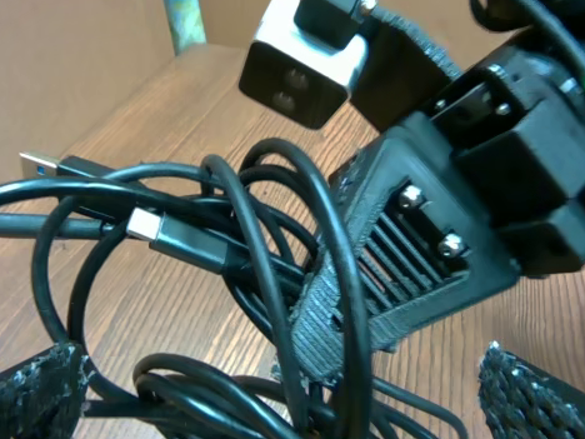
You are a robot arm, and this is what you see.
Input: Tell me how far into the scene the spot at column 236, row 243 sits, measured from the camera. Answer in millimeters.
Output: Approx. 119 millimeters.
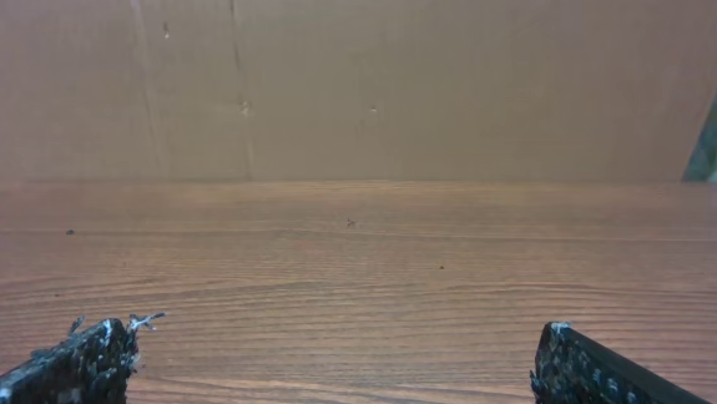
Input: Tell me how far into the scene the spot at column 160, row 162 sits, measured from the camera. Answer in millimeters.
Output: Approx. 632 millimeters.
